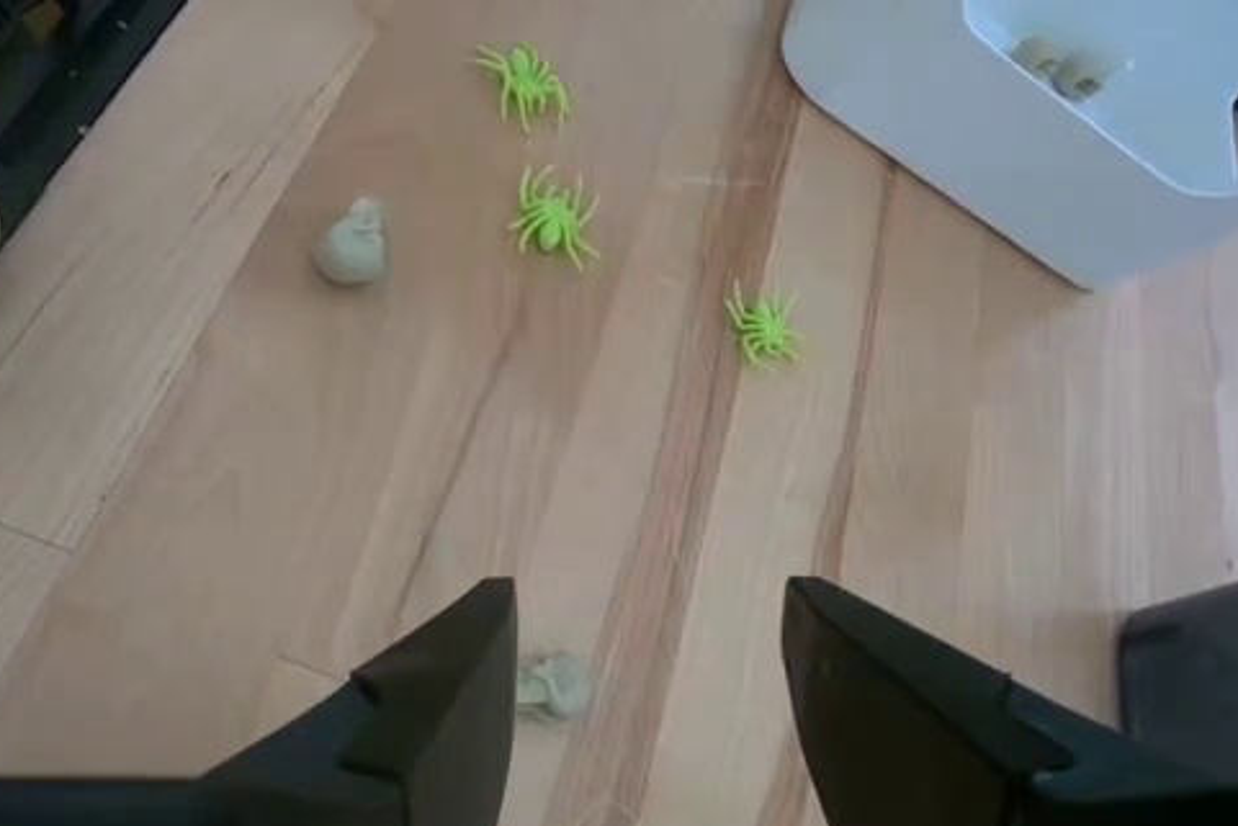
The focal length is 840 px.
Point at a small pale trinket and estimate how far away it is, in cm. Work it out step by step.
Pixel: (557, 683)
Opposite edges: (553, 652), (553, 719)
Size in the image = 719 - 652 = 67 px
Actual size ≈ 1.6 cm
Depth = focal length × actual size / size in the image = 840 × 1.6 / 67 = 20.1 cm
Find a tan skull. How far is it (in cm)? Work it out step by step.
Pixel: (348, 245)
Opposite edges: (351, 204), (351, 284)
Size in the image = 284 - 204 = 80 px
Actual size ≈ 2.1 cm
Depth = focal length × actual size / size in the image = 840 × 2.1 / 80 = 22.1 cm
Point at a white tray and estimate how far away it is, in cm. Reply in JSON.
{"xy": [1061, 129], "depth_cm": 28.8}
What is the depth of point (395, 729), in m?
0.067
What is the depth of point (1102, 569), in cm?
30.4
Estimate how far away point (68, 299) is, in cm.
18.7
